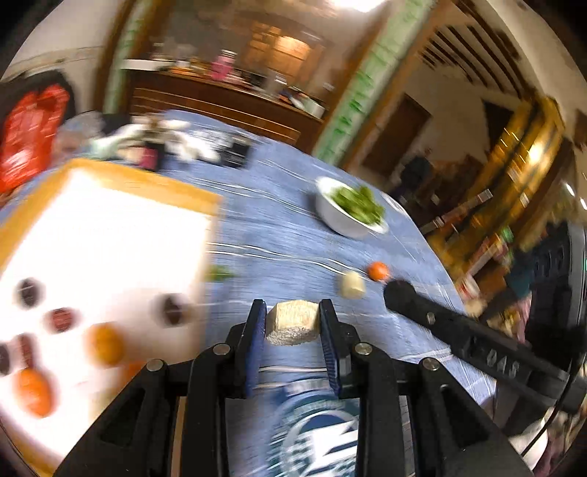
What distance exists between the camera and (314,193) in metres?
0.469

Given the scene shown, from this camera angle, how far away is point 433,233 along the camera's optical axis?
2.049 m

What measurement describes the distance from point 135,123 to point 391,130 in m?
4.875

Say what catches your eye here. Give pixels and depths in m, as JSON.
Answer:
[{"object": "box", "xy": [103, 235], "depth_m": 0.178}, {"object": "pale chunk", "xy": [292, 323], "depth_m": 0.113}]

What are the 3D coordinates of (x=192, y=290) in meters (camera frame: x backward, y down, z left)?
(-0.195, 0.041, 0.095)

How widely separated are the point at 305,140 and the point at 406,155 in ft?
13.722

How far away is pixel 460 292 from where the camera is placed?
1863mm

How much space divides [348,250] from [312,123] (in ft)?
3.157

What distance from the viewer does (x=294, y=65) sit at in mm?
2904

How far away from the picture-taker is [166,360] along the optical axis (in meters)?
0.139

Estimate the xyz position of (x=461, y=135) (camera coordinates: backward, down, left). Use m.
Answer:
(-3.556, -2.488, -3.786)

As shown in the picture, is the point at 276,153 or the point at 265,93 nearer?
the point at 276,153

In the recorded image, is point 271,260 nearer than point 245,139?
Yes

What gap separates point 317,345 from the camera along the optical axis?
214mm

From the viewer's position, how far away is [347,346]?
8.3 centimetres

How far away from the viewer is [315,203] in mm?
439

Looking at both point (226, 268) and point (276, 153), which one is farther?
point (276, 153)

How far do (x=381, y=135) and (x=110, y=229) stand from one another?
4.915m
